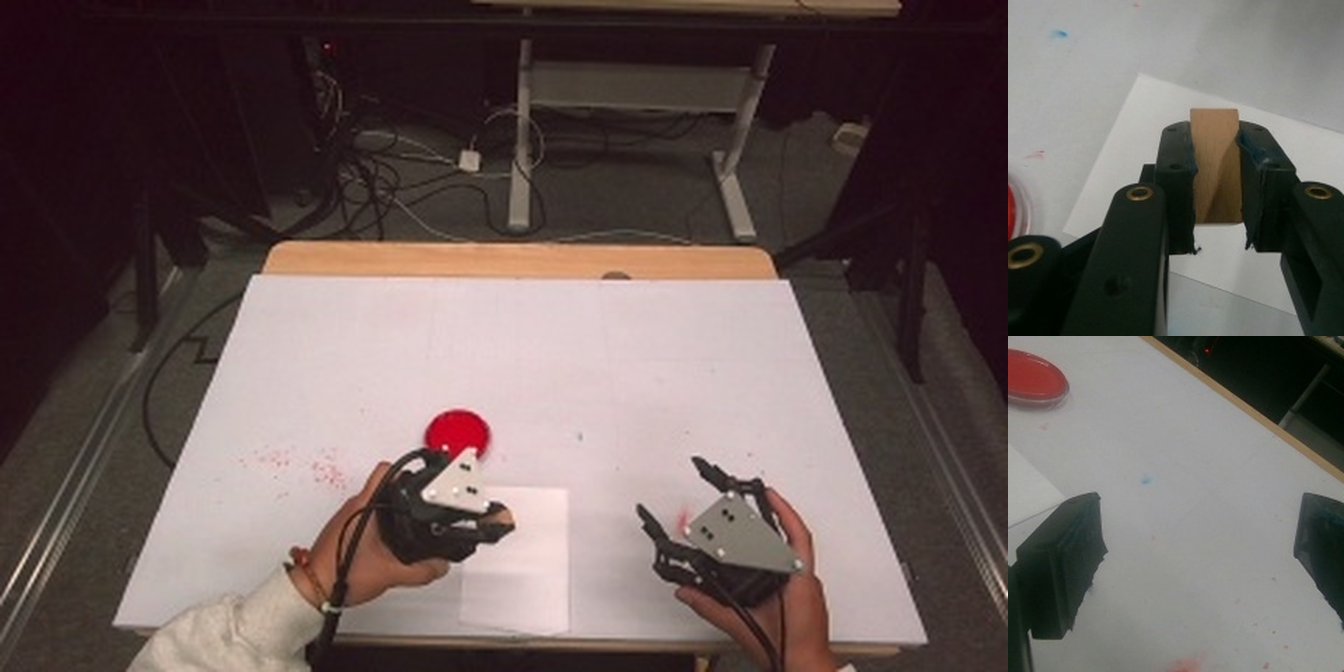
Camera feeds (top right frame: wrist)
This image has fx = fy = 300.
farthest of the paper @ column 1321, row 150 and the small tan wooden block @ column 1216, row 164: paper
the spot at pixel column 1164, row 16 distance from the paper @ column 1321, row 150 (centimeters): 14.8
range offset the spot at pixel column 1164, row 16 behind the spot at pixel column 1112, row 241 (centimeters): 16.4
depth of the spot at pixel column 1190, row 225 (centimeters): 8.4
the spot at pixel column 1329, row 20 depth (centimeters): 21.3
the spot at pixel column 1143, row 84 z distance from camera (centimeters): 20.5
